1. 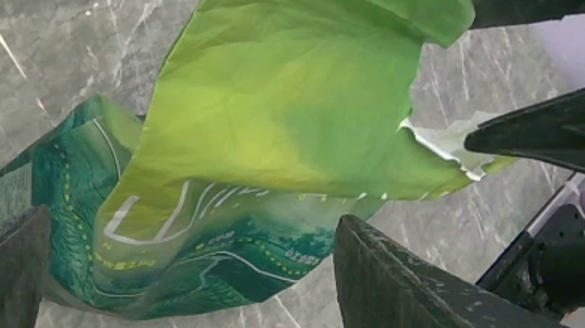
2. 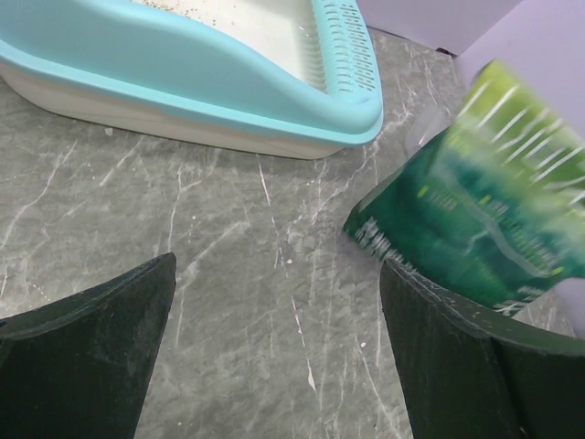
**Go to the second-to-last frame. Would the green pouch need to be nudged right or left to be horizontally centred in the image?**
right

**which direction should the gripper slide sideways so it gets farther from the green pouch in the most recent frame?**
left

